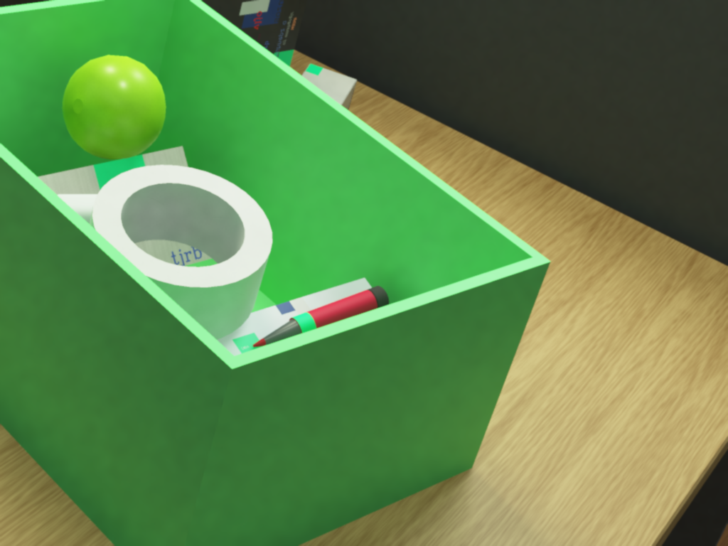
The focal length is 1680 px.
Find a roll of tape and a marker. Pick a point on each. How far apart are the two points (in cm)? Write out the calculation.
Roll of tape: pixel (197, 224), depth ~ 106.1 cm
Marker: pixel (328, 314), depth ~ 105.2 cm
Offset in the image plane ~ 10.1 cm
Depth offset = 106.1 - 105.2 = 0.9 cm
Distance = sqrt(offset in the image plane**2 + depth offset**2) = sqrt(10.1**2 + 0.9**2) = 10.1 cm
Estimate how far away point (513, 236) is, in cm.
105.3
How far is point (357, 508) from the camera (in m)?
1.046
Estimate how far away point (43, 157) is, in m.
1.227
